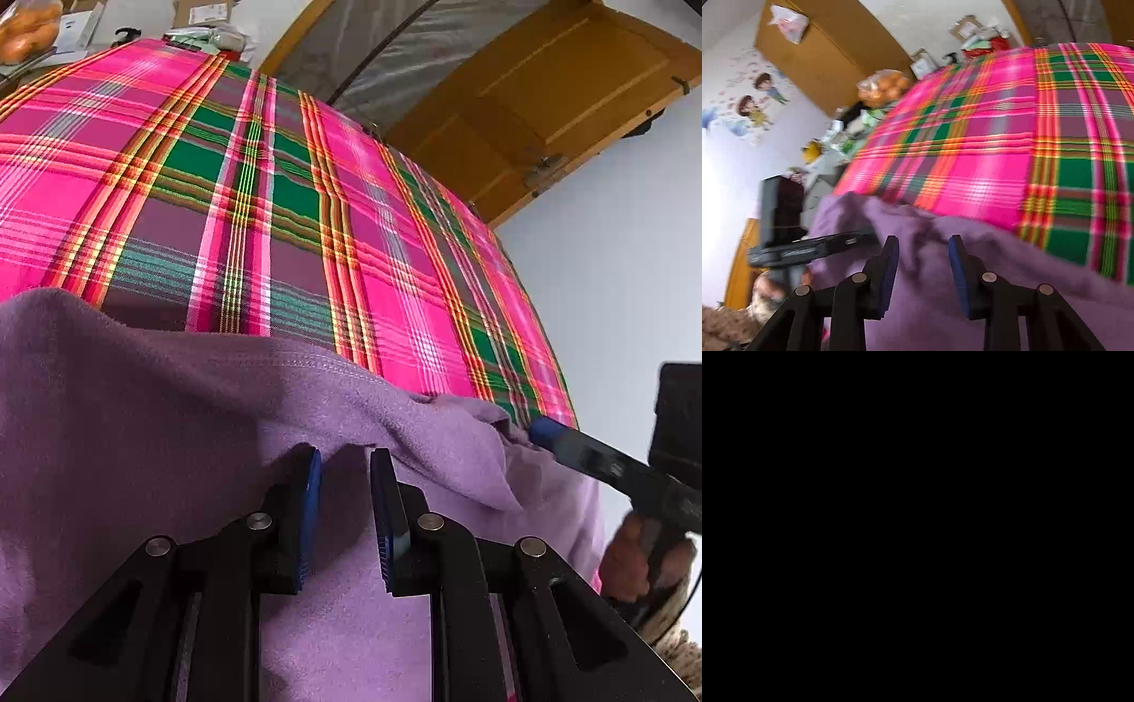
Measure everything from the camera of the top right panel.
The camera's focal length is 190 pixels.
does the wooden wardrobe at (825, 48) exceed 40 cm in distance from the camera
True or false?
true
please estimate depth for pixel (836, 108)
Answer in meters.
Pixel (836, 108) sits about 1.571 m away.
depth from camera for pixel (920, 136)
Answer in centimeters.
Pixel (920, 136) sits about 33.7 cm away.
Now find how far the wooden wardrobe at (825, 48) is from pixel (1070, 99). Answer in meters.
Close to 1.420 m.
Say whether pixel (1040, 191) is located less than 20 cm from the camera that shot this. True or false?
true
